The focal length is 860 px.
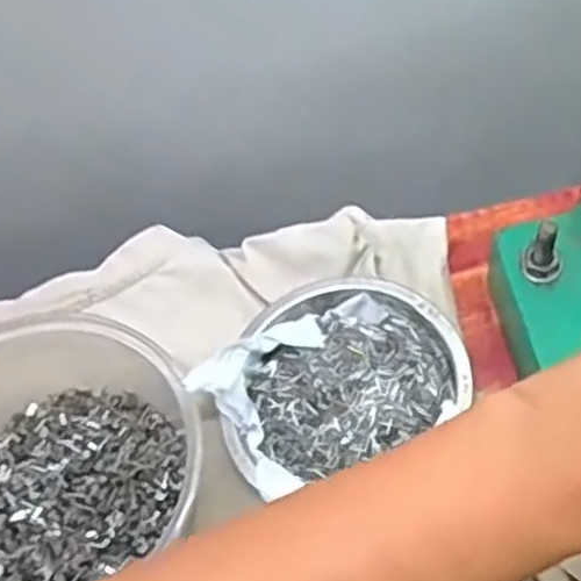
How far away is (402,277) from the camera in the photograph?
1.558 feet

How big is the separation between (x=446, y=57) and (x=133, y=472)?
0.312m

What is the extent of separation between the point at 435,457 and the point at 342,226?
263 millimetres

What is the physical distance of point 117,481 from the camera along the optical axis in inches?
16.27

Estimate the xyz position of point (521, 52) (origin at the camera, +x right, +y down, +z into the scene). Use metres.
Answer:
(0.149, -0.154, 0.540)

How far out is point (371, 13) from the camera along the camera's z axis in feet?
1.607

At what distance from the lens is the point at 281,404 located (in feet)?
1.474

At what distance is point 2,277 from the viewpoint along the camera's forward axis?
59.1 centimetres

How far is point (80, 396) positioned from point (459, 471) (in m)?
0.262

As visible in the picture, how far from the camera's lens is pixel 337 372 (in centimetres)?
45.2

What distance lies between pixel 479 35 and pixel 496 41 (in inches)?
0.57

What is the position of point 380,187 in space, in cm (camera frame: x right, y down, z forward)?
(6.7, -7.4, 62.0)

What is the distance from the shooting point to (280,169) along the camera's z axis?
0.582 metres

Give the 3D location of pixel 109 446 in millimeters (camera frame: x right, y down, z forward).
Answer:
(-82, 74, 421)

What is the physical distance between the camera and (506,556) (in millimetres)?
225

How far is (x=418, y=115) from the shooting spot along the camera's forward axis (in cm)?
57.6
